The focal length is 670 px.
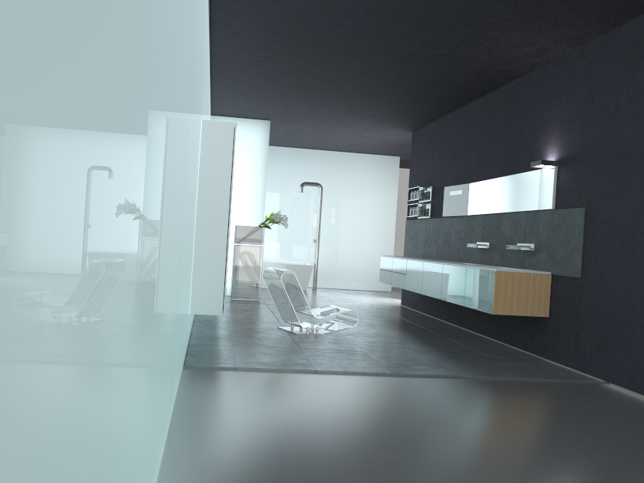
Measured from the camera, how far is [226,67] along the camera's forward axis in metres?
9.93

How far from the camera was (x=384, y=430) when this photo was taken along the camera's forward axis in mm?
4701

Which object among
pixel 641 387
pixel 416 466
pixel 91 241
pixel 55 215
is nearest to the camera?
pixel 55 215

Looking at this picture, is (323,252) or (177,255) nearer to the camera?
(177,255)

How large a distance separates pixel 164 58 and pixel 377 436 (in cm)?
311

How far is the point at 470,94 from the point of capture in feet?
35.2

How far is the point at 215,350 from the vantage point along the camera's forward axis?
7.34 metres

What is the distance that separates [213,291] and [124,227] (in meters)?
6.12

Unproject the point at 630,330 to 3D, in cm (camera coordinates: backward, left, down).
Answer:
(-670, -308, 88)

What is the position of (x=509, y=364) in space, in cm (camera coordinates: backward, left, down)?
(-775, -217, 143)

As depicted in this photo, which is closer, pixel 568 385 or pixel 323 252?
pixel 568 385

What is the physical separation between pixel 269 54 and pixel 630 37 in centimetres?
448

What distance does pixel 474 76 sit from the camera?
31.7 ft

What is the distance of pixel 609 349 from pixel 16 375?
719 cm

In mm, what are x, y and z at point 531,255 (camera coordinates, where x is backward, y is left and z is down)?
(-8805, -2753, 188)

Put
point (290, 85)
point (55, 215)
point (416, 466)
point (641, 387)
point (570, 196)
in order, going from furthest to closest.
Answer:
1. point (290, 85)
2. point (570, 196)
3. point (641, 387)
4. point (416, 466)
5. point (55, 215)

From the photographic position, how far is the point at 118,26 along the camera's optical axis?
1279mm

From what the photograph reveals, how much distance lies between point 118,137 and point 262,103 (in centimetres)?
1135

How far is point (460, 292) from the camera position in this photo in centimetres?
924

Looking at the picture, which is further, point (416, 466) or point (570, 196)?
point (570, 196)

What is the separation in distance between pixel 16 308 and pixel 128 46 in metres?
0.87

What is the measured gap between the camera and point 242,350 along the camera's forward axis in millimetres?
7464

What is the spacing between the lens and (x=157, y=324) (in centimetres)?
279
